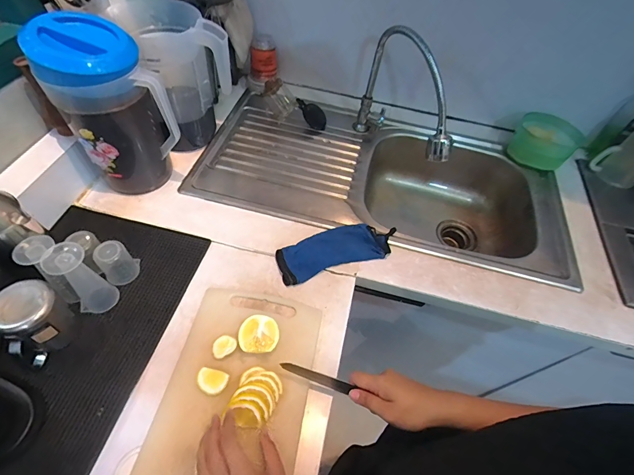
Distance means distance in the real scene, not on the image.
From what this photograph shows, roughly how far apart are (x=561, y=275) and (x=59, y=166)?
1009mm

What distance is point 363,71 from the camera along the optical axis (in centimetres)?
96.9

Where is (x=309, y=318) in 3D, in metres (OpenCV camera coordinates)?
(-0.013, 0.141, 0.591)

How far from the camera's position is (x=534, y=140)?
0.850 m

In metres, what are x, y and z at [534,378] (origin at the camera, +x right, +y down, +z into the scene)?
(0.573, 0.372, 0.889)

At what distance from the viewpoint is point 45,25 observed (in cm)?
50.6

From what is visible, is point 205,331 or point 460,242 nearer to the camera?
point 205,331

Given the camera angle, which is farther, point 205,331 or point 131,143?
point 131,143

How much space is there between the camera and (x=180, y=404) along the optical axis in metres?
0.490

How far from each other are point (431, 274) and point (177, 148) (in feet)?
2.049

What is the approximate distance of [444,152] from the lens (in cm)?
72.4

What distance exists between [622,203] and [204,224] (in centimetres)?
98.5

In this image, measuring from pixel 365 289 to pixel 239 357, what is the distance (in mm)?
272

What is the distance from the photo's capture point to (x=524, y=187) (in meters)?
0.875

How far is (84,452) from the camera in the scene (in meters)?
0.458

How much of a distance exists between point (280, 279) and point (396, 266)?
22.6cm

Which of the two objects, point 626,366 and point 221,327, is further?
point 626,366

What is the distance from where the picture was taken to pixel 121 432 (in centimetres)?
47.3

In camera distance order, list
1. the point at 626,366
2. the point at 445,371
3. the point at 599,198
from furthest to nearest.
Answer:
1. the point at 445,371
2. the point at 599,198
3. the point at 626,366

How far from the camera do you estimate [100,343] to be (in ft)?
1.762

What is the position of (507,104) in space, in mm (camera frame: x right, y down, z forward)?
(521, -363, 924)

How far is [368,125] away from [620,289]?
66.0 cm

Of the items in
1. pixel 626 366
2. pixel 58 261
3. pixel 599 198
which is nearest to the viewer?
pixel 58 261
